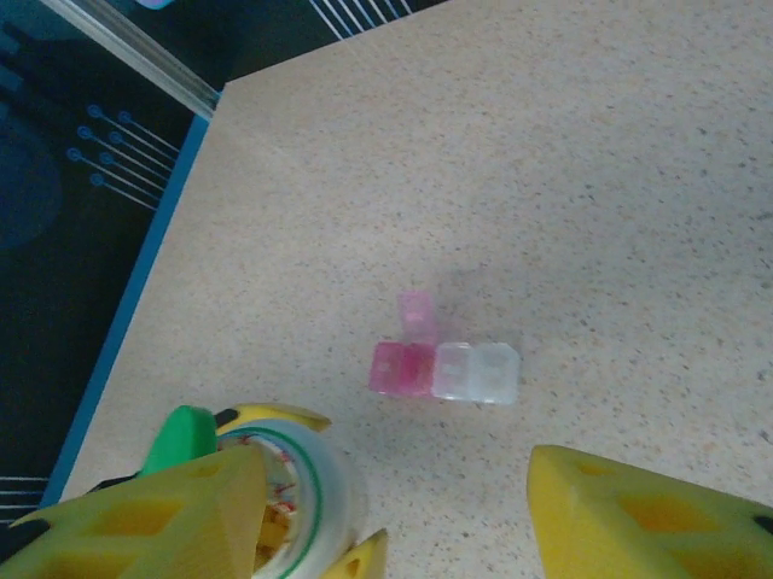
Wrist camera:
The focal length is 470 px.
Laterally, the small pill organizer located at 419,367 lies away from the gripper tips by 21 millimetres to the right.
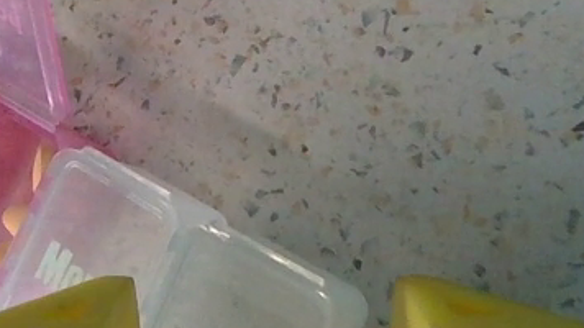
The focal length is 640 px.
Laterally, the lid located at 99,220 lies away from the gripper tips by 27 millimetres to the left.
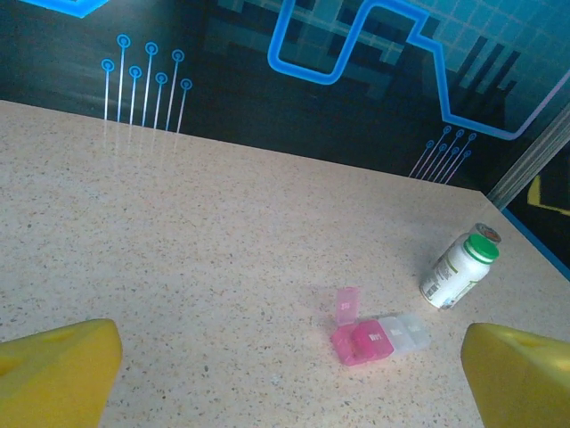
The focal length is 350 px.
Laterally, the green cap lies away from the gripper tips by 231 millimetres to the right.
